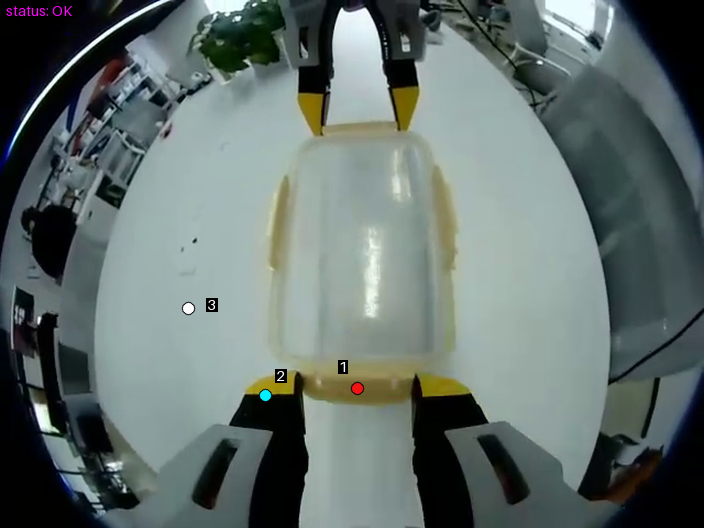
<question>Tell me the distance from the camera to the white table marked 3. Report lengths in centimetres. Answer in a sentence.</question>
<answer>The distance between the lens and the white table marked 3 is 26.9 cm.</answer>
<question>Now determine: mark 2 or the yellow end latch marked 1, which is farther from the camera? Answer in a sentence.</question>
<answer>Between the yellow end latch marked 1 and mark 2, the one that lies farther from the camera is the yellow end latch marked 1.</answer>
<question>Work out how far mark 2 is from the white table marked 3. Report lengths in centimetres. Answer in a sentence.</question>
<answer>The Euclidean distance from mark 2 to the white table marked 3 measures 28.2 cm.</answer>
